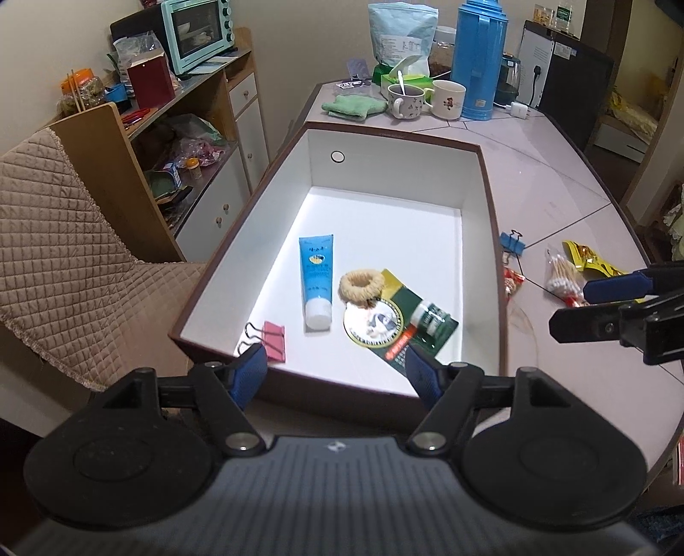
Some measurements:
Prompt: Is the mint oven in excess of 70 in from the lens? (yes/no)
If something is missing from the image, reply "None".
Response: no

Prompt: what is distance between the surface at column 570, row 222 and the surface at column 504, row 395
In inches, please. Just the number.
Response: 21.7

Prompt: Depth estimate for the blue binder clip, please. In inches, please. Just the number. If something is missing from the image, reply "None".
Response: 16.0

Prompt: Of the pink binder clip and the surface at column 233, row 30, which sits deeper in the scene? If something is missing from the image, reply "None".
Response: surface at column 233, row 30

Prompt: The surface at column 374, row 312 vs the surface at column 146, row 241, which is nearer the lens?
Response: surface at column 374, row 312

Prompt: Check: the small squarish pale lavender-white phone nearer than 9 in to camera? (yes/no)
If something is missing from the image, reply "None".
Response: None

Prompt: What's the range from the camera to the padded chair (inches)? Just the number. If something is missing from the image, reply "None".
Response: 22.7

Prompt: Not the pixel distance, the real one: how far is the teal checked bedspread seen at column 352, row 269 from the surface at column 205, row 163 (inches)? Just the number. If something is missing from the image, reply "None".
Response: None

